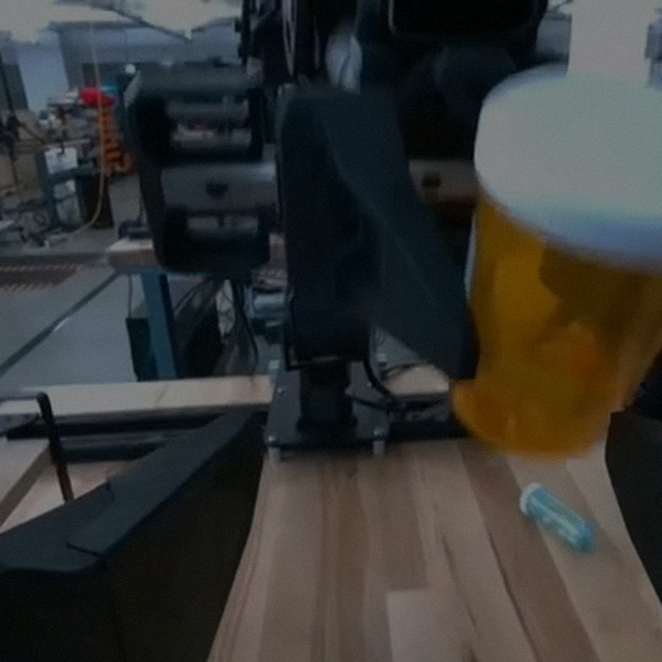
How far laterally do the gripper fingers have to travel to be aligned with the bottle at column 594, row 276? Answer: Right by 0.8 inches.
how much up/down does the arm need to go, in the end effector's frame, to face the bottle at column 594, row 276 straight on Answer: Up by 1.3 inches.
